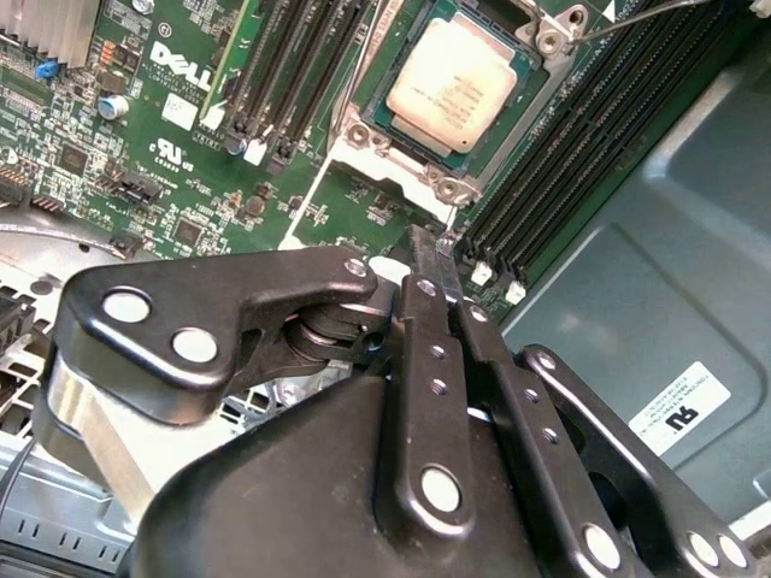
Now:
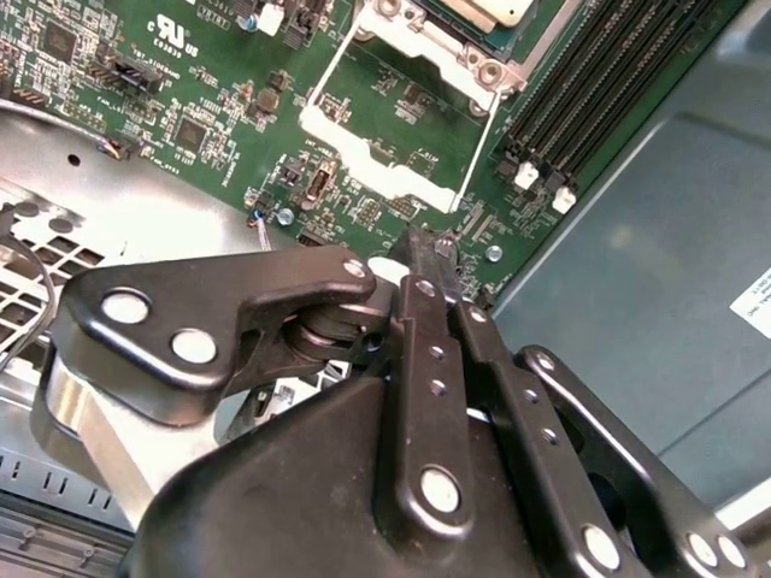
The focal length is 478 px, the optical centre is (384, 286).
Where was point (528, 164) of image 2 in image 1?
[483, 264]
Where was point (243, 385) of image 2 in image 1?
on the gripper
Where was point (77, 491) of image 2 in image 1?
[89, 548]
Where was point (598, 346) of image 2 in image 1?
hidden
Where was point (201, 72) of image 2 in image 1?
[196, 184]
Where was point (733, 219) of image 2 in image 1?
[639, 341]
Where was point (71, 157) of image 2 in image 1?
[82, 245]
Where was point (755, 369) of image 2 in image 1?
hidden
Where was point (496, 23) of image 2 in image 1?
[452, 150]
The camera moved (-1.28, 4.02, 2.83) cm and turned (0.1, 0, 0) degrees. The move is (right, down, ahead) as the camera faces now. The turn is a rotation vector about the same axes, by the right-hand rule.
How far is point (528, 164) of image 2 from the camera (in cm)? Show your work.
In image 1: (483, 264)
Lens distortion: small
With the camera's turn undone = (483, 264) rotated by (-0.1, 0, 0) degrees = (483, 265)
Shift in y = 265 − 164 = 101 px
Pixels from centre = 265 − 286 = -21 px
Depth = (focal length × move down − pixels from centre × move ahead) ÷ shift = (478 × 4.02 − (-21) × 2.83) ÷ 101 = (1921.56 − (-59.43)) ÷ 101 = 1980.99 ÷ 101 = 19.6 cm
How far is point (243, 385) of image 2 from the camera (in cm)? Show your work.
In image 1: it moves with the camera, so can't triangulate
Estimated depth ≈ 9.5 cm
